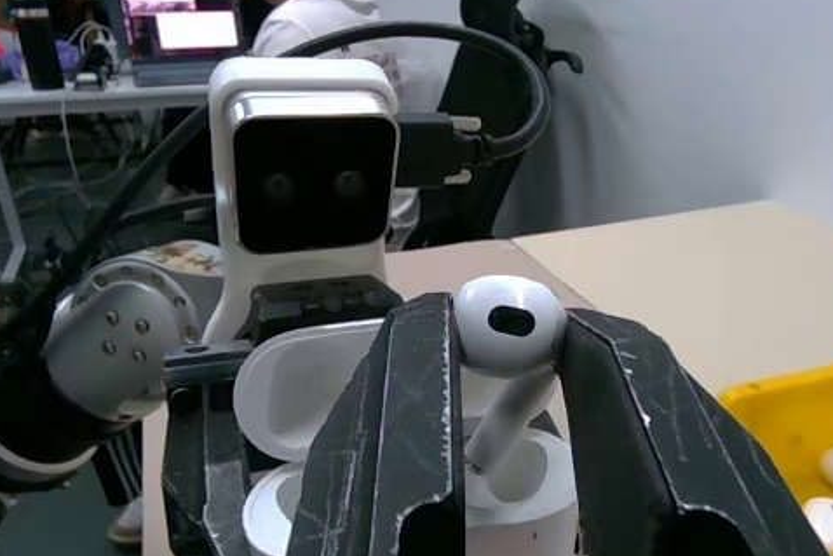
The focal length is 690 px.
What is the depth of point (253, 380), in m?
0.13
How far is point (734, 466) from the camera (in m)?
0.07
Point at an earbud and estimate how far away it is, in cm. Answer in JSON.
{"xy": [511, 321], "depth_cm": 9.8}
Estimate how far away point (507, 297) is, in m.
0.10
